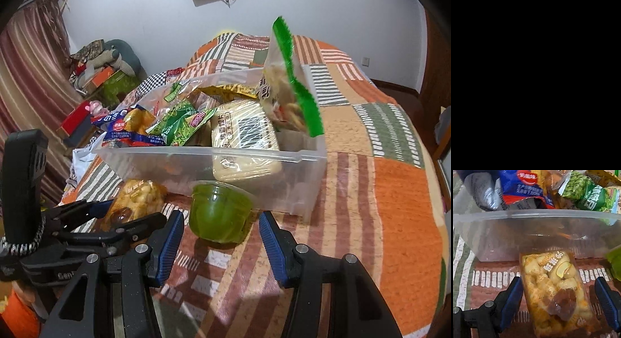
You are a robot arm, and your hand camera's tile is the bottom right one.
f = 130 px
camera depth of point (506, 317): 7.3 centimetres
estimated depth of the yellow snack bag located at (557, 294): 9.1 centimetres
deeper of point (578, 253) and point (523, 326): point (578, 253)
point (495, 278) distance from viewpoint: 12.6 centimetres
